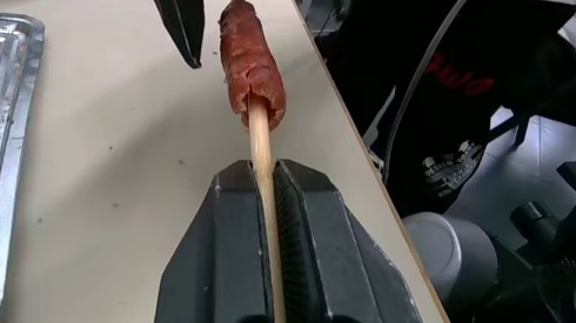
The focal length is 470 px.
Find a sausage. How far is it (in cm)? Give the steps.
Position in the image: (248, 64)
Edges: (224, 71), (272, 59)
Size in pixels = sqrt((272 - 224)^2 + (71 - 59)^2) = 49 px
Actual size ≈ 1.5 cm
Depth = focal length * actual size / size in pixels = 470 * 1.5 / 49 = 14.4 cm
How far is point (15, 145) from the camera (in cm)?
22.4
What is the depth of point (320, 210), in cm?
7.3
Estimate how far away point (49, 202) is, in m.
0.211
